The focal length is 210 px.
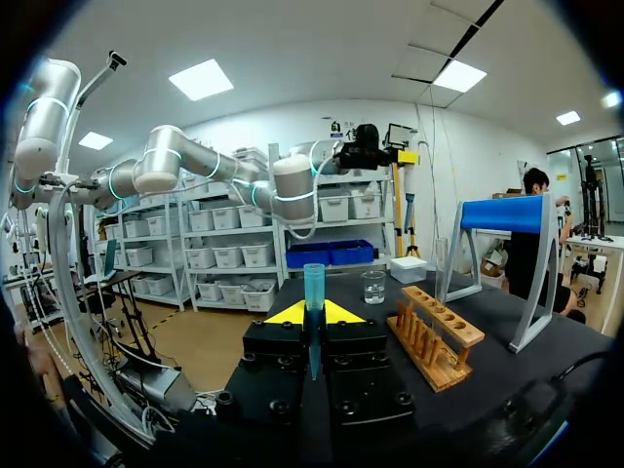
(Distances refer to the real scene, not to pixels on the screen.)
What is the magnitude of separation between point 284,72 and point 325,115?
851 millimetres

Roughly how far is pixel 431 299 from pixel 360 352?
1.079 feet

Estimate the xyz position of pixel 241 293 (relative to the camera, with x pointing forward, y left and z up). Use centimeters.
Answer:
(194.6, 76.8, -67.8)

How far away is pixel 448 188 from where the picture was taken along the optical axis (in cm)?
247.8

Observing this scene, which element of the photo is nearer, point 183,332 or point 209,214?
point 183,332

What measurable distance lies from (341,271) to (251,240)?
116.0 centimetres

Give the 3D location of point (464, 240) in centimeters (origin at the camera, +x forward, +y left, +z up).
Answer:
(241.2, -215.3, -17.8)

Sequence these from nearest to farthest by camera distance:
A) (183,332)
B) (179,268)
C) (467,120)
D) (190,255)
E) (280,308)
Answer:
(280,308) < (183,332) < (190,255) < (179,268) < (467,120)

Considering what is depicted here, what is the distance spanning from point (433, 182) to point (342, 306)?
2.612 m

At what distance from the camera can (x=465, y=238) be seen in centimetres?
241.2

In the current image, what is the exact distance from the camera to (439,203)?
248.2 cm

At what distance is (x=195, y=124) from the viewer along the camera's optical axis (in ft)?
8.243

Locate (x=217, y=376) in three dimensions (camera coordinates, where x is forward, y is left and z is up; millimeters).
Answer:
(1022, 677, -1028)

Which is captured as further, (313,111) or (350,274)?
(313,111)

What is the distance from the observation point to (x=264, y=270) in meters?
2.016

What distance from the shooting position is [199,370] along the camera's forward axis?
1.055 metres

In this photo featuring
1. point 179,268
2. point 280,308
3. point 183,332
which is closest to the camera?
point 280,308

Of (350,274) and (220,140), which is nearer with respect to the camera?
(350,274)

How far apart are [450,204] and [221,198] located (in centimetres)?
308.5

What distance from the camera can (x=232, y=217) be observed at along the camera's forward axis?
205.2 centimetres

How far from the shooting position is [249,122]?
2491 millimetres

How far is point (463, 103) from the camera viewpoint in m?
2.147

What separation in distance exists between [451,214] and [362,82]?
84.95 inches
